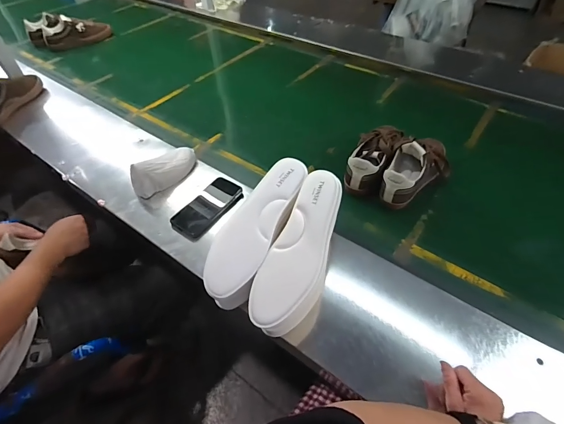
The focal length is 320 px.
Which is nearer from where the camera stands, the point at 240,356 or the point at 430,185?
the point at 430,185

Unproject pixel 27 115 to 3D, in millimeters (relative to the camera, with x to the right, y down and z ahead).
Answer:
(-778, -295, 975)

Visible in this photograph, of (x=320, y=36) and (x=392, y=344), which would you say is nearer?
(x=392, y=344)

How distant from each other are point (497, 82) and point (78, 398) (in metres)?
1.748

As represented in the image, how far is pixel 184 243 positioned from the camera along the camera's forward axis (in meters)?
0.650

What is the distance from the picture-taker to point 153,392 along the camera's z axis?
1124 mm

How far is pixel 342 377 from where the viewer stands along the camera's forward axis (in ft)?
1.591

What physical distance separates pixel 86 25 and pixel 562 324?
71.30 inches

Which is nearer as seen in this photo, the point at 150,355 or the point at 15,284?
the point at 15,284

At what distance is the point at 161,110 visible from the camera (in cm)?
102.2

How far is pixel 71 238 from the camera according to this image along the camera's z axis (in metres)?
0.723

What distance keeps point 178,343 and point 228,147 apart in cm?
77.0

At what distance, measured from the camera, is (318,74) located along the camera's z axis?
1146 millimetres

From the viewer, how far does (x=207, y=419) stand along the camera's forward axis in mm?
1075

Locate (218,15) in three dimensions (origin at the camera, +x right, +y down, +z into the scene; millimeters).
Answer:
(-318, -983, 1602)

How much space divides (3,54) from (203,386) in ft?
4.169

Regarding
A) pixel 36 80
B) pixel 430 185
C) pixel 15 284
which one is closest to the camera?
pixel 15 284

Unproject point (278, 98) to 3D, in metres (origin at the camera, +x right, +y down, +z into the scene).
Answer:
(-0.011, -0.370, 1.043)

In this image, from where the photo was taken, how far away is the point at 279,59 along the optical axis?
1190 mm

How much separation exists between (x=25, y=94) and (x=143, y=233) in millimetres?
720

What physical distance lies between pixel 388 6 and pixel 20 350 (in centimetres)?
215.9

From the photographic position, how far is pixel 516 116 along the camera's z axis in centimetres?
90.6

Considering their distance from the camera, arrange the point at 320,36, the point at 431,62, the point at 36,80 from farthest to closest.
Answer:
the point at 431,62, the point at 320,36, the point at 36,80
